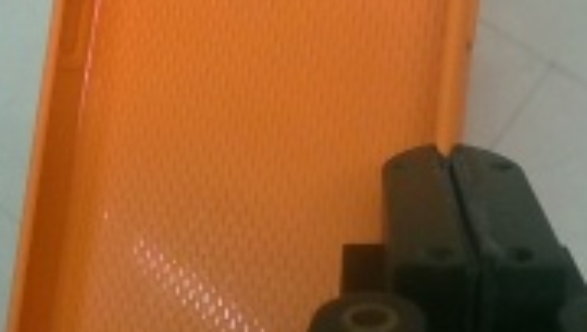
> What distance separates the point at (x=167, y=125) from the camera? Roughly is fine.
0.13 meters
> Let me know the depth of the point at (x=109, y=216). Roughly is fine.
0.13 meters
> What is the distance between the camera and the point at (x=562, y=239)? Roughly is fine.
0.13 meters
